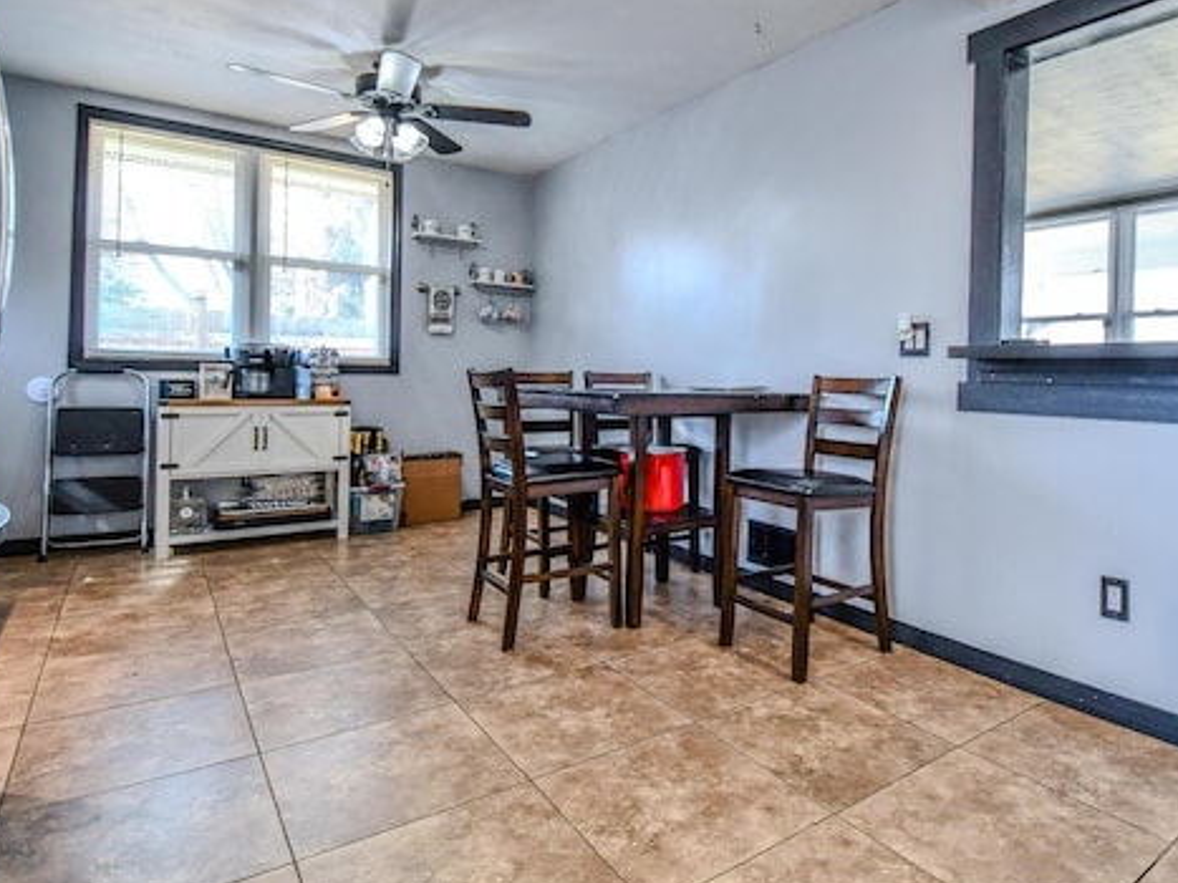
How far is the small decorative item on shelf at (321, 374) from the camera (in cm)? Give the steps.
Edge pixels: (318, 347), (318, 401)
Actual size ≈ 34.2 cm
Size in pixels = 401 - 347 = 54 px
Focal length ≈ 710 px
Distance from the camera = focal length × actual size / size in pixels = 710 × 34.2 / 54 = 449.7 cm
